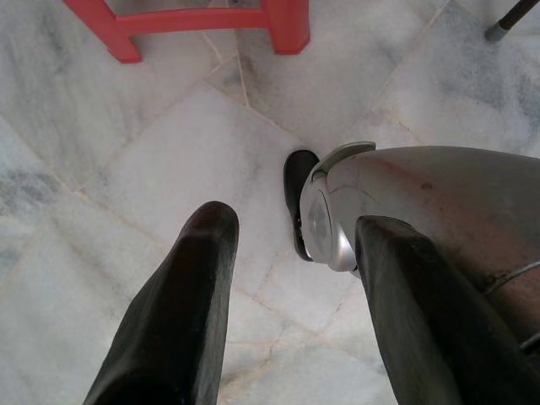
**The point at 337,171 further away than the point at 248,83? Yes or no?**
No

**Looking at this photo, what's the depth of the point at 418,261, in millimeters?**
Roughly 70 mm

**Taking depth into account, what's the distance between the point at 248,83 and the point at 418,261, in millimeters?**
Roughly 576 mm

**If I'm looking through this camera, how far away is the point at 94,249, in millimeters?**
Roughly 641 mm

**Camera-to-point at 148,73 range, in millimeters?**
Roughly 597 mm

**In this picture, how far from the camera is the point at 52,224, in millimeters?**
Roughly 636 mm

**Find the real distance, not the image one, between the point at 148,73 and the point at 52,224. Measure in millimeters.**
Roughly 329 mm

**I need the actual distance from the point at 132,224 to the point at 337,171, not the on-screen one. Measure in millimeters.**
Roughly 495 mm

